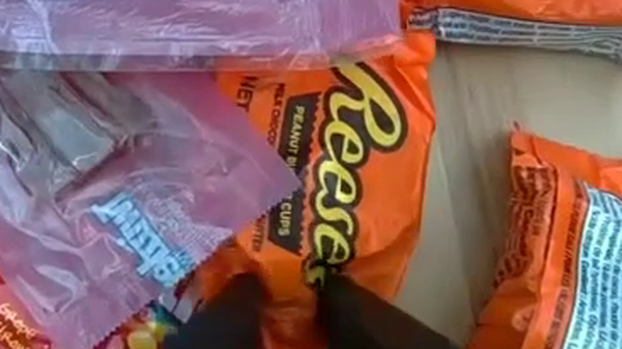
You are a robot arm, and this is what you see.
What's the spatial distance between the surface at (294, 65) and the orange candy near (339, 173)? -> around 2.1cm
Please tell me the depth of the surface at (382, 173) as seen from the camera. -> around 10.3cm
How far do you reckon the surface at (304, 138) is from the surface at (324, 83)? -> around 1.1cm
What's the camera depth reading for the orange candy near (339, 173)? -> around 10.1cm
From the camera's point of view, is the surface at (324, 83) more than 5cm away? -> yes
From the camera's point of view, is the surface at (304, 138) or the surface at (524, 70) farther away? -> the surface at (524, 70)
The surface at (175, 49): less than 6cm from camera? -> no
